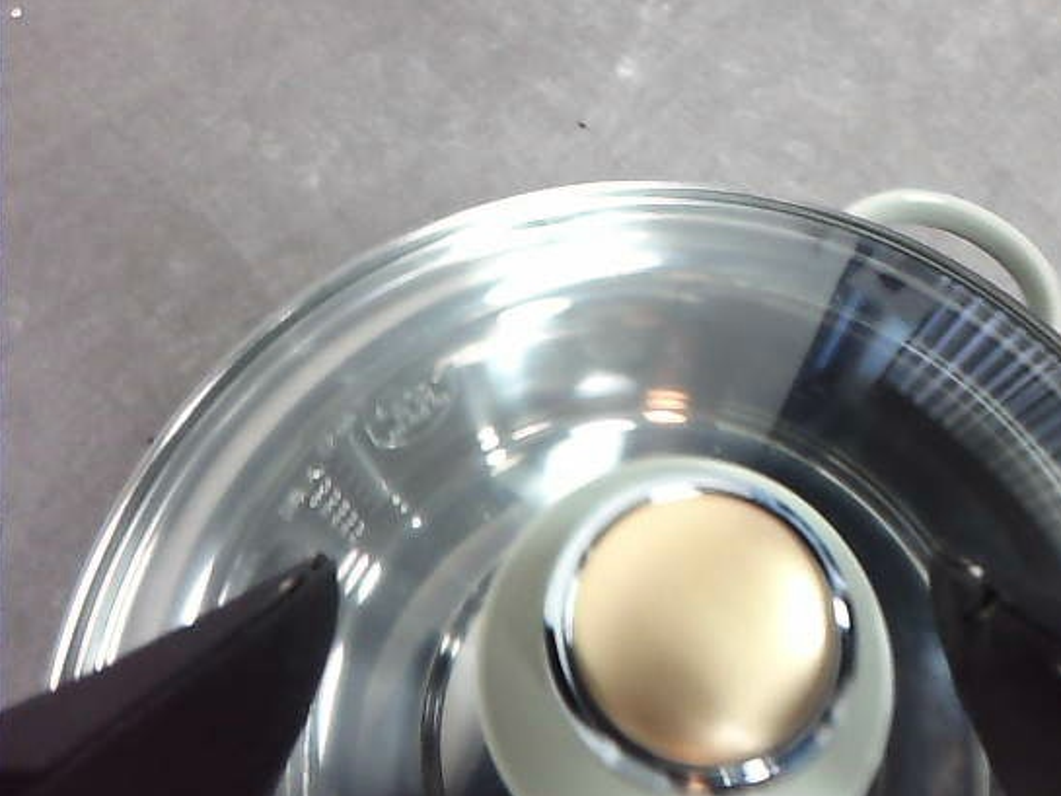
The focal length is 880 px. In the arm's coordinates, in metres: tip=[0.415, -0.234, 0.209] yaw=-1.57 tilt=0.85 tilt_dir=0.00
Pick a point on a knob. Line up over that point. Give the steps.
Knob: at (701, 651)
Going straight down, the gripper lands at: (634, 580)
Gap right in the picture ≈ 0.010 m
Gap up in the picture ≈ -0.010 m
Picture right, in the arm's axes = (cos(yaw), sin(yaw)) = (cos(-1.57), sin(-1.57)) = (0.001, -1.000)
Picture up, in the arm's axes = (-sin(yaw), cos(yaw)) = (1.000, 0.001)
Move = gap right × picture right + gap up × picture up = 0.010 × (0.001, -1.000) + (-0.010) × (1.000, 0.001) = (-0.010, -0.010) m
New position = tip + move = (0.415, -0.234) + (-0.010, -0.010) = (0.405, -0.244) m
Distance to move = √((-0.010)² + (-0.010)²) = 0.014 m
Lined up already (within 0.02 m)? 0.014 < 0.02, so yes
